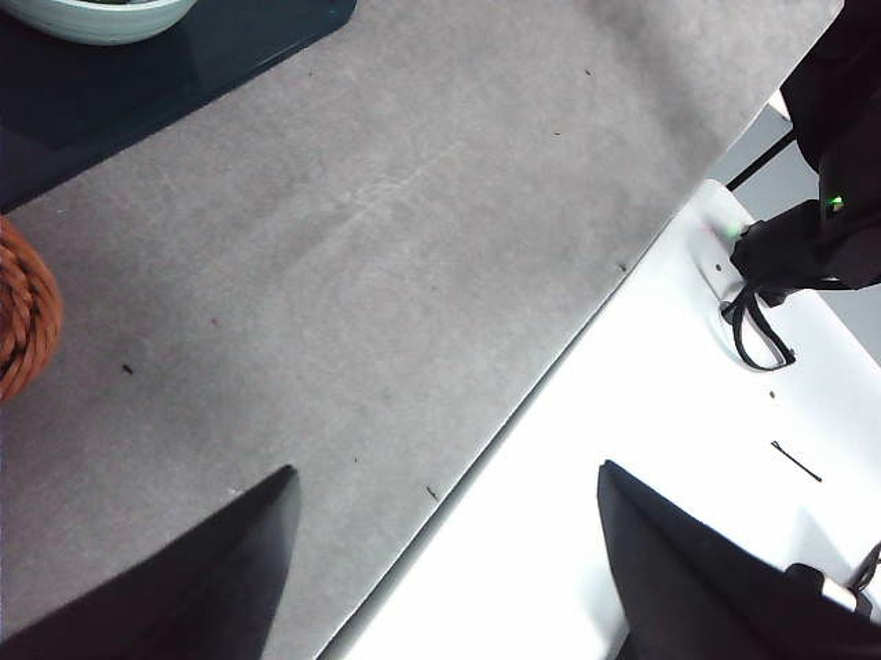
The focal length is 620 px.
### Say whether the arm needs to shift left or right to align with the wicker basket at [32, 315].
Left.

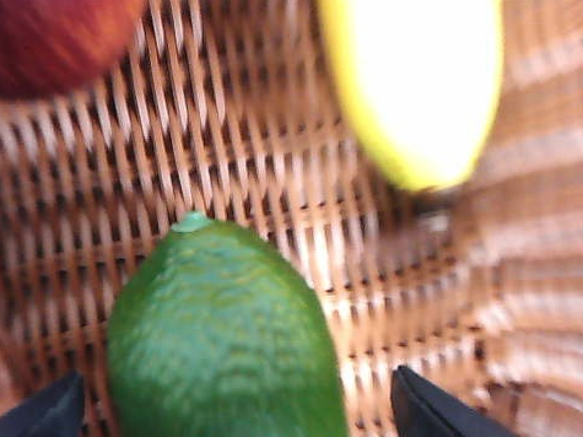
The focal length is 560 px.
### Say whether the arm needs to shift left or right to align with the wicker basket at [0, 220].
Left.

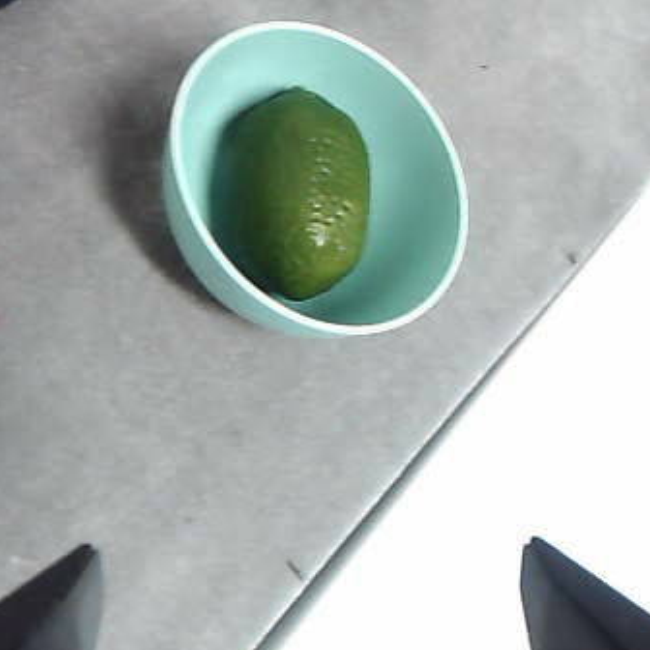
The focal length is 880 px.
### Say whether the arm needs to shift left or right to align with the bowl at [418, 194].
Right.

